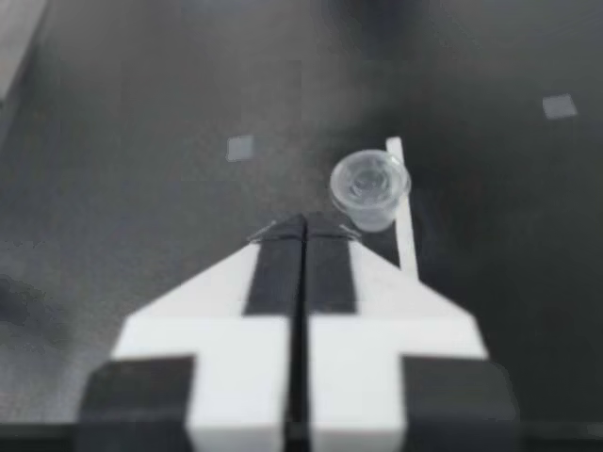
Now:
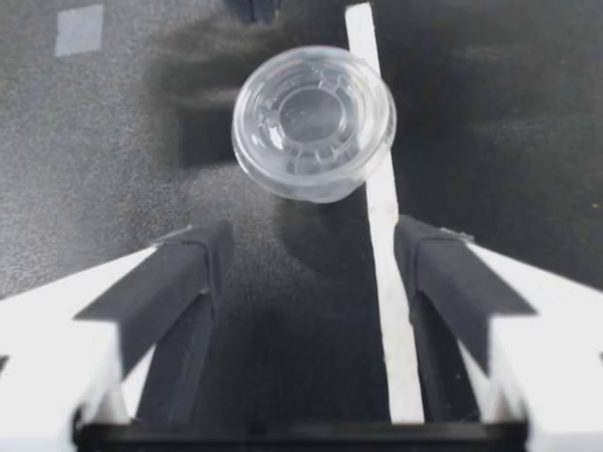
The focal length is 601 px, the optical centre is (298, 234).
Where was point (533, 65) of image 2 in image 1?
[484, 164]
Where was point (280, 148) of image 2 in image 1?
[352, 193]
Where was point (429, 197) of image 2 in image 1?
[428, 225]
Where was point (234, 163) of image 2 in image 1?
[325, 210]
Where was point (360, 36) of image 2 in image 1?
[393, 151]
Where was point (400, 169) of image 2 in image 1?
[413, 212]
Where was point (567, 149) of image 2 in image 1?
[501, 202]
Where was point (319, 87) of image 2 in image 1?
[373, 168]
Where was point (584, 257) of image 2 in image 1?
[508, 251]
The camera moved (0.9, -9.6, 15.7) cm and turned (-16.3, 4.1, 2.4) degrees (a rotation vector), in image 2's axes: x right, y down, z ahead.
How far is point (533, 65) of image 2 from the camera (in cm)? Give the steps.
Same point in image 1: (484, 164)
Lens distortion: small
Without the rotation = (484, 164) rotated by (16.3, -4.1, -2.4) degrees = (443, -25)
Shift in x = 443 - 533 = -90 px
Pixels from centre = 443 - 298 = 145 px
Depth = (focal length * move right - pixels from centre * move ahead) / shift = (601 * 0.9 - 145 * 15.7) / (-90) = (540.9 - 2276.5) / (-90) = -1735.6 / (-90) = 19.3 cm
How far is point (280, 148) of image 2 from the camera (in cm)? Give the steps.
Same point in image 1: (352, 193)
Lens distortion: small
Without the rotation = (352, 193) rotated by (16.3, -4.1, -2.4) degrees = (305, 12)
Shift in y = 12 - 148 = -136 px
Pixels from centre = 12 - 234 = -222 px
Depth = (focal length * move down - pixels from centre * move ahead) / shift = (601 * (-9.6) - (-222) * 15.7) / (-136) = (-5769.6 - (-3485.4)) / (-136) = -2284.2 / (-136) = 16.8 cm
